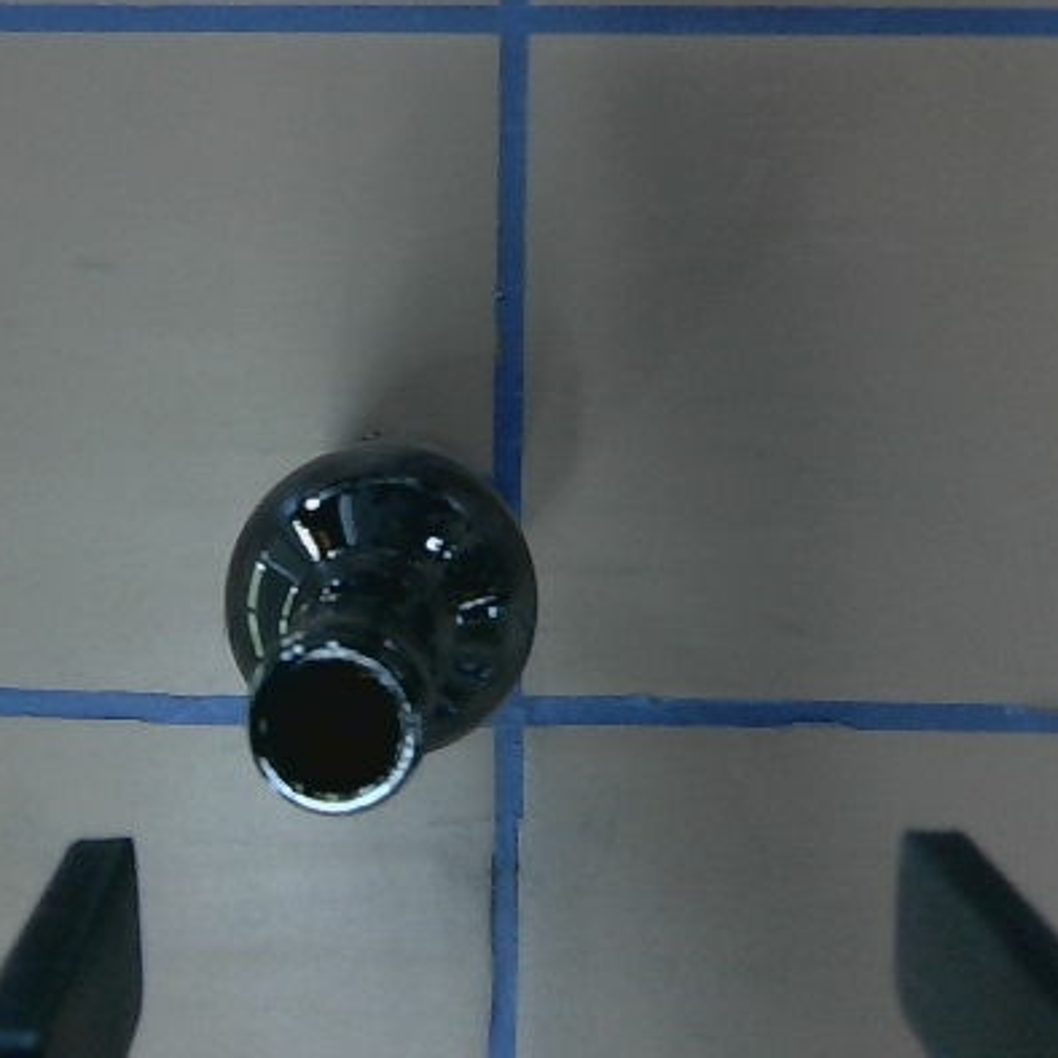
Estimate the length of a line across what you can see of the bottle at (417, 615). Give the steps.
Real size ≈ 7.2 cm
Edge pixels: (234, 653), (536, 591)
Apparent size = √((536 - 234)² + (653 - 591)²) = 308 px
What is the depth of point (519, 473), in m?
0.431
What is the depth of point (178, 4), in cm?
42.8
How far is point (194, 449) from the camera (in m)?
0.434
